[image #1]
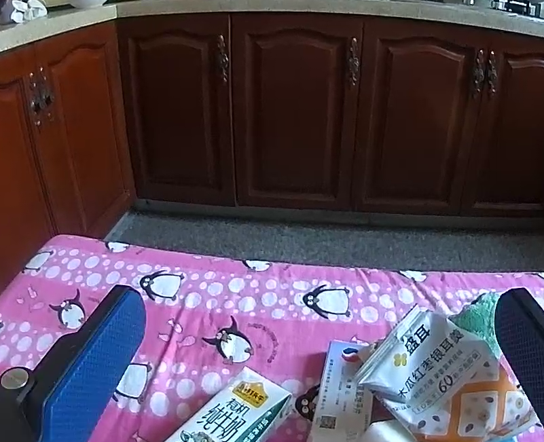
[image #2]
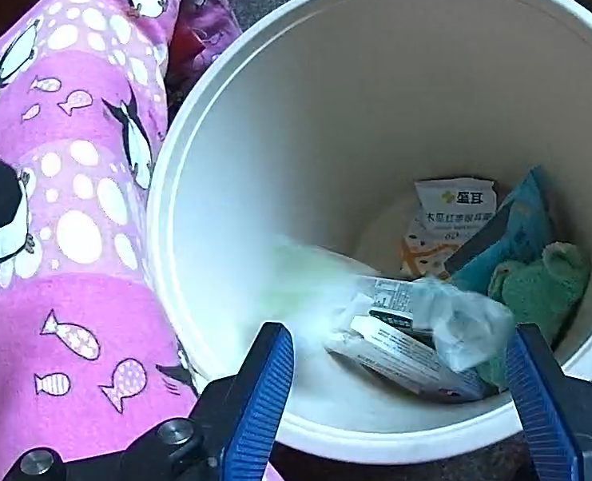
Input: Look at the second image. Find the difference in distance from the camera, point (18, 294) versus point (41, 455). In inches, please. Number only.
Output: 3.9
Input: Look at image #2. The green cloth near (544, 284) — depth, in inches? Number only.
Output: 11.7
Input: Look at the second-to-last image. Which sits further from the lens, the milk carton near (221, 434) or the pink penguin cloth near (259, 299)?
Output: pink penguin cloth
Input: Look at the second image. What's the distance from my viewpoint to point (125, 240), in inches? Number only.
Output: 8.0
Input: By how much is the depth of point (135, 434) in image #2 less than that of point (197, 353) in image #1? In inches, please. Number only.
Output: 9.7
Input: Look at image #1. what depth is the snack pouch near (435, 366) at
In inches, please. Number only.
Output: 10.8
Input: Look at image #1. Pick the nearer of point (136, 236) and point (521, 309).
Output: point (521, 309)
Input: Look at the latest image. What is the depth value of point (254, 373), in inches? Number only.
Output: 3.8
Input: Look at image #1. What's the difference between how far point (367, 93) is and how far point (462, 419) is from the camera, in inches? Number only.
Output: 38.6
